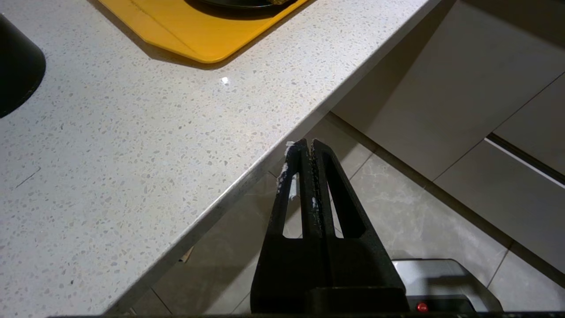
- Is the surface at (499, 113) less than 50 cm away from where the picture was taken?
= nope
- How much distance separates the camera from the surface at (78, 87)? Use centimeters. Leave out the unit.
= 32.0
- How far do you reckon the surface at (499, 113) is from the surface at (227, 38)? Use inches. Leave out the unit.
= 26.7
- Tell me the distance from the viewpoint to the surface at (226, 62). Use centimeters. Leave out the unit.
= 33.2
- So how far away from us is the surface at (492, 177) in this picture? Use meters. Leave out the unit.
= 0.829
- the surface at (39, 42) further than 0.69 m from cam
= nope
